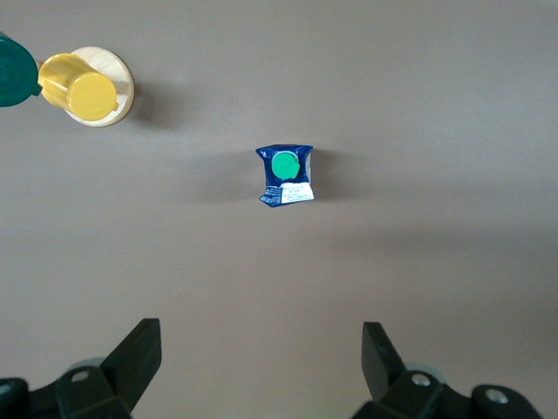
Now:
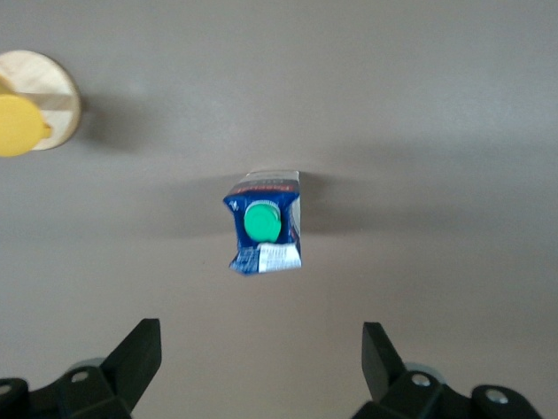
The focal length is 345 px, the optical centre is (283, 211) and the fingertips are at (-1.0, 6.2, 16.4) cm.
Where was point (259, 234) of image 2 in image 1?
[283, 174]
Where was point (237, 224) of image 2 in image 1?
[266, 168]
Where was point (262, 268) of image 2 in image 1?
[284, 201]
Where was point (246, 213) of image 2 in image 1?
[273, 159]
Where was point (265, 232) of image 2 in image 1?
[287, 172]
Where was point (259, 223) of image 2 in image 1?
[283, 165]
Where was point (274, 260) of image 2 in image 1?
[293, 195]
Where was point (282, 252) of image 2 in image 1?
[299, 189]
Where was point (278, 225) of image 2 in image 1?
[297, 166]
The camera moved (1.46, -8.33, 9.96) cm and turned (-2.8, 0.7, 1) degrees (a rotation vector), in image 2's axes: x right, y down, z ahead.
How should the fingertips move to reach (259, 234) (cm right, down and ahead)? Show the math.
Same point in image 1: (283, 174)
Lens distortion: small
Without the rotation = (283, 174) rotated by (2.8, -0.7, -1) degrees = (278, 157)
Parallax in y = 157 - 234 = -77 px
Pixels from centre = 157 - 211 = -54 px
Depth = (focal length * move down - pixels from centre * move ahead) / parallax = (345 * (-8.33) - (-54) * 9.96) / (-77) = (-2873.85 - (-537.84)) / (-77) = -2336.01 / (-77) = 30.3 cm
Right of the camera = (x - centre x) * depth / focal length = (259 - 283) * 30.3 / 345 = -2.1 cm
Down from the camera = (y - centre y) * depth / focal length = (234 - 211) * 30.3 / 345 = 2.0 cm
From the fingertips = (right, down, depth) - fingertips = (-2.1, 2.0, 30.3) - (-1.0, 6.2, 16.4) = (-1.1, -4.2, 13.9) cm
Between the fingers? no
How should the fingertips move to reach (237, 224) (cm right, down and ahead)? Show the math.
Same point in image 1: (266, 168)
Lens distortion: small
Without the rotation = (266, 168) rotated by (2.8, -0.7, -1) degrees = (261, 151)
Parallax in y = 151 - 224 = -73 px
Pixels from centre = 151 - 211 = -60 px
Depth = (focal length * move down - pixels from centre * move ahead) / parallax = (345 * (-8.33) - (-60) * 9.96) / (-73) = (-2873.85 - (-597.6)) / (-73) = -2276.25 / (-73) = 31.2 cm
Right of the camera = (x - centre x) * depth / focal length = (237 - 283) * 31.2 / 345 = -4.2 cm
Down from the camera = (y - centre y) * depth / focal length = (224 - 211) * 31.2 / 345 = 1.2 cm
From the fingertips = (right, down, depth) - fingertips = (-4.2, 1.2, 31.2) - (-1.0, 6.2, 16.4) = (-3.2, -5.0, 14.8) cm
Between the fingers? no
